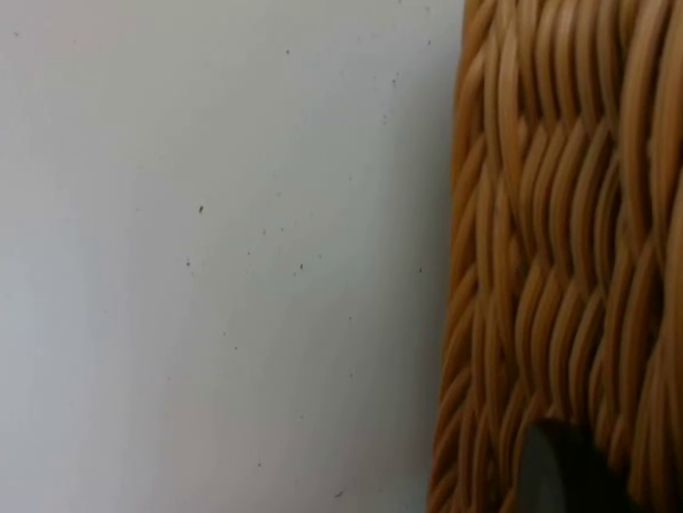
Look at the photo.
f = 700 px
**Question:** Say how far the spot at (677, 338) is from the spot at (625, 497). (Unit: centimetres) Roughly is fine.
**Answer:** 2cm

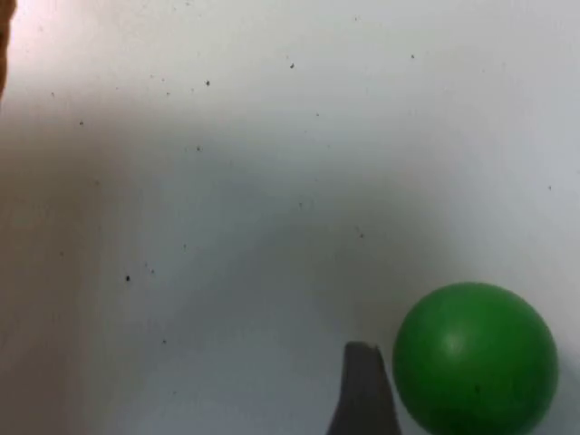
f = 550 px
**Question:** Say how far the spot at (406, 25) is from the spot at (33, 130). (Unit: centimetres) Roughly is fine.
**Answer:** 14cm

